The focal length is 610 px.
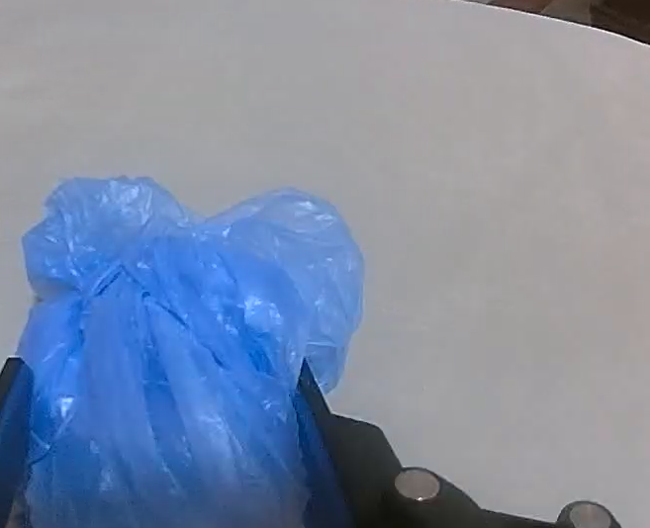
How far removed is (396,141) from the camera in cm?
22.2

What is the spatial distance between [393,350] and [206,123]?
0.384 feet

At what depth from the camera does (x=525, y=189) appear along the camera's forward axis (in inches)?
8.24

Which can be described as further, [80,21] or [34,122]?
[80,21]

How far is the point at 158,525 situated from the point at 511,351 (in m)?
0.112

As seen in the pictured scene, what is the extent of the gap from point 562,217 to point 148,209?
0.466 ft

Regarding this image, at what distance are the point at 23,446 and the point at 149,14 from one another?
253mm

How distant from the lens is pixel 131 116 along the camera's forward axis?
0.747ft

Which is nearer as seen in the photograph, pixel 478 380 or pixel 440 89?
pixel 478 380

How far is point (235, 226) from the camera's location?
12.6 centimetres

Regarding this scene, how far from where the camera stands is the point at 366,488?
8.3 centimetres

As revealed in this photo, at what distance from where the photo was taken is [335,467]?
87mm

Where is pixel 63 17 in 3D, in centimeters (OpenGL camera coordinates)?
(-13.6, 13.4, -28.7)

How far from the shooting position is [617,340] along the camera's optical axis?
17.0 cm

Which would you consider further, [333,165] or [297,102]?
[297,102]

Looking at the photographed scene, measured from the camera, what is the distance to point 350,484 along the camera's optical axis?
0.274ft

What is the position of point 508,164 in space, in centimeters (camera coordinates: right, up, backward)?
(6.9, 3.5, -21.8)

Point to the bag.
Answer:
(173, 332)
